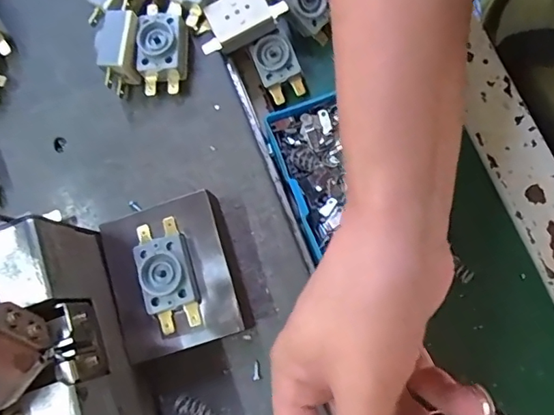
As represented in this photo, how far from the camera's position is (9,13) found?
0.339 meters

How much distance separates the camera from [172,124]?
12.23 inches

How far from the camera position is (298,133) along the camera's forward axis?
31.5 cm

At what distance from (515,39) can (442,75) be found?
16.6 centimetres

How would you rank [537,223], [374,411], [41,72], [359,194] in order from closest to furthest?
[374,411] → [359,194] → [537,223] → [41,72]

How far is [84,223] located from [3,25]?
0.485 ft

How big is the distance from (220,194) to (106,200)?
73 millimetres

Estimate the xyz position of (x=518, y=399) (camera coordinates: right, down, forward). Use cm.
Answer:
(13.8, 11.0, 28.2)

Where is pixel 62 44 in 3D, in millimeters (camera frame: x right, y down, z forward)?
(-143, -109, 329)

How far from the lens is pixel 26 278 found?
220mm

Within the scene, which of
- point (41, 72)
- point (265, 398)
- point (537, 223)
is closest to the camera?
point (265, 398)

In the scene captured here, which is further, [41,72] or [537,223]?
[41,72]

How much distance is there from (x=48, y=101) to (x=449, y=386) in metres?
0.295

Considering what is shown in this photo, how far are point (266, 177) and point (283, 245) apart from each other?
0.043 meters

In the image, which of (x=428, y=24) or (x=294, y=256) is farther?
(x=294, y=256)

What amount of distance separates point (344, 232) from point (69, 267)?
0.134 m

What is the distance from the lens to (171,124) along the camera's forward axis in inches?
12.24

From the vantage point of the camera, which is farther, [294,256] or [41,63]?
[41,63]

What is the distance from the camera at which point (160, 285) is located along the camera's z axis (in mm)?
258

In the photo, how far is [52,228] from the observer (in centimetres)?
23.9

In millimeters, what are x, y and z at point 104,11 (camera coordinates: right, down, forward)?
(-106, -120, 303)

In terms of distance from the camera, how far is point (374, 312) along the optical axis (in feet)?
0.609

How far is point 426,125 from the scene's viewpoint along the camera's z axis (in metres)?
0.209
